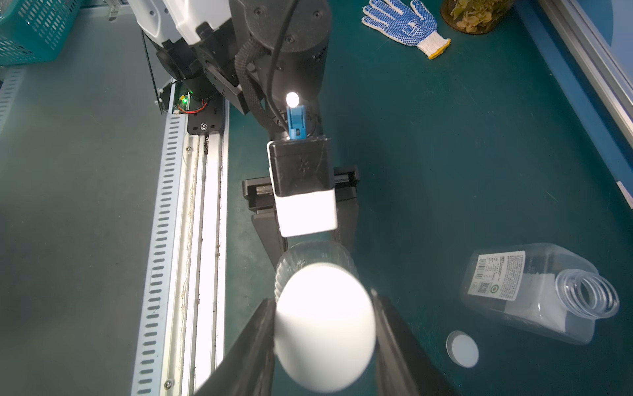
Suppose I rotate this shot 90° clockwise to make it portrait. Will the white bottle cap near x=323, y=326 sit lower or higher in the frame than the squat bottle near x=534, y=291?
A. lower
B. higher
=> B.
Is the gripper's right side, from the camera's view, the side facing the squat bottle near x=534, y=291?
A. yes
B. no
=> A.
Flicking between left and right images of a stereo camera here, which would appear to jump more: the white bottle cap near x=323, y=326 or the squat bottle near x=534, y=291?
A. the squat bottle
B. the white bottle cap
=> B.
